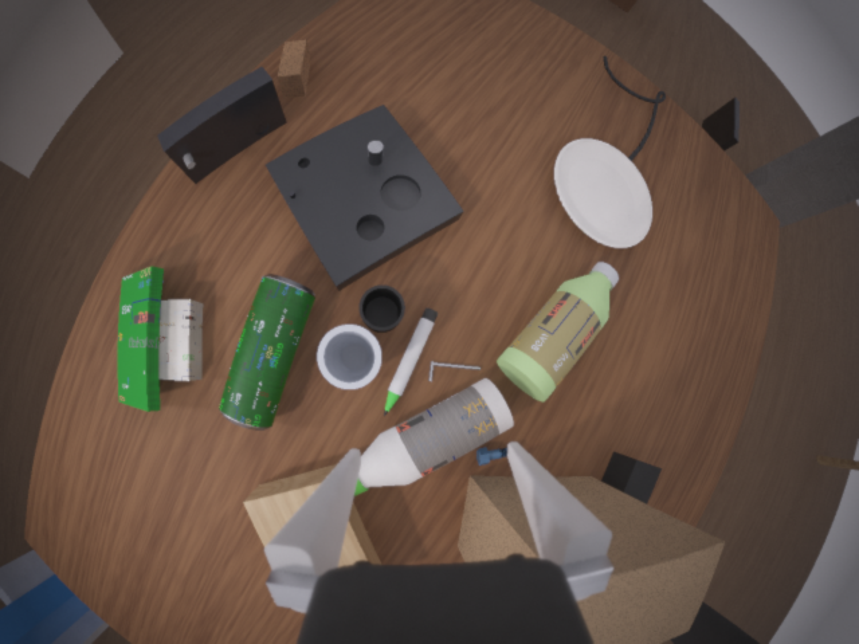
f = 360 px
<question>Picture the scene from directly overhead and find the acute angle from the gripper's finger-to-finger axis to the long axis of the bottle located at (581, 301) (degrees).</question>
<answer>44 deg</answer>
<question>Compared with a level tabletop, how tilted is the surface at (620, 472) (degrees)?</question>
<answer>90 deg</answer>
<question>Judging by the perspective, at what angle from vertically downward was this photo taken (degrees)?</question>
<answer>10 deg</answer>
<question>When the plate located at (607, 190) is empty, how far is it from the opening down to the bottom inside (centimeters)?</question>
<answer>1.1cm</answer>
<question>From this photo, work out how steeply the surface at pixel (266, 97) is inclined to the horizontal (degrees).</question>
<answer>90 deg</answer>
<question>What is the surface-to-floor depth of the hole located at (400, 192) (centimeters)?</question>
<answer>0.8cm</answer>
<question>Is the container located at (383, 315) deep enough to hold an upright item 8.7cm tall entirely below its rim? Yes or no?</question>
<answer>No</answer>
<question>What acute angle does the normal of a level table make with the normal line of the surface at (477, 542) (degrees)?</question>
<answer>90 deg</answer>
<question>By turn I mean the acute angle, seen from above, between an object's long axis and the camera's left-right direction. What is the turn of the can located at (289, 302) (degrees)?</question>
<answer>71 deg</answer>
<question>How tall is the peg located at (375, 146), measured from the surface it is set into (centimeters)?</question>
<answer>2.5cm</answer>
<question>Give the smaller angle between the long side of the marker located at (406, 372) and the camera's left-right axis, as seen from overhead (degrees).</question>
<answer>66 deg</answer>
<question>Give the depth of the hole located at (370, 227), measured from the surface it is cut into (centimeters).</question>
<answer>1.5cm</answer>
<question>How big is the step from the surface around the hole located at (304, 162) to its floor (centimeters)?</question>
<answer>0.7cm</answer>
